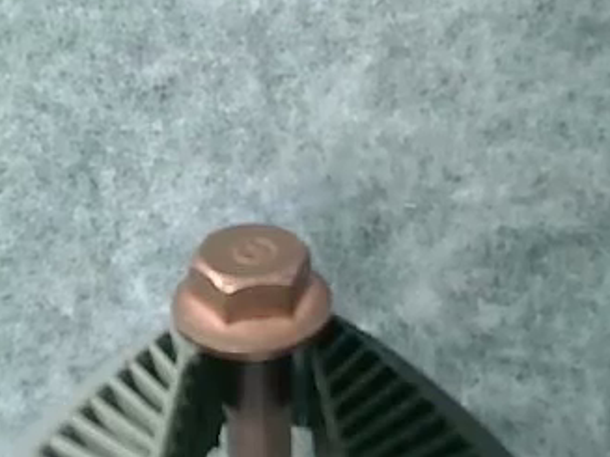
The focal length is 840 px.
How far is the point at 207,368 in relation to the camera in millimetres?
121

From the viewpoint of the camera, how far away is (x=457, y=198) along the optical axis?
0.627ft

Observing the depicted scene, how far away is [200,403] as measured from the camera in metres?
0.115

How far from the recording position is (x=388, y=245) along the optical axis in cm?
19.0

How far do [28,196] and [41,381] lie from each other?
0.044 metres

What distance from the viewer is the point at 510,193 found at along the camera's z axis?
0.190m

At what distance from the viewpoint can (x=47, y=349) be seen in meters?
0.195

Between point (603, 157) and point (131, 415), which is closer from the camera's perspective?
point (131, 415)

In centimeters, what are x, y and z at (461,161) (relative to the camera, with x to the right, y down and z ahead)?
(3.6, -1.5, 19.3)

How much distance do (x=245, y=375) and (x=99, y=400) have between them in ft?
0.072

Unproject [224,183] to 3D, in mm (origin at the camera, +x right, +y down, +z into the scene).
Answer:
(-19, -11, 199)

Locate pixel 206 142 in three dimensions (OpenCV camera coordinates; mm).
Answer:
(-24, -21, 202)

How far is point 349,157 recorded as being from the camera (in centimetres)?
19.6

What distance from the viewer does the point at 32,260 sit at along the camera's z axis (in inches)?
7.89

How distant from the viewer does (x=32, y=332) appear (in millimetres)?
196

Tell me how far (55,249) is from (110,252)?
0.014 m

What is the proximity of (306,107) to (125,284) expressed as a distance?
6.0 centimetres

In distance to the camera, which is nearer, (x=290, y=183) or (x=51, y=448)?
(x=51, y=448)

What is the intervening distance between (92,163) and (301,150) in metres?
0.051
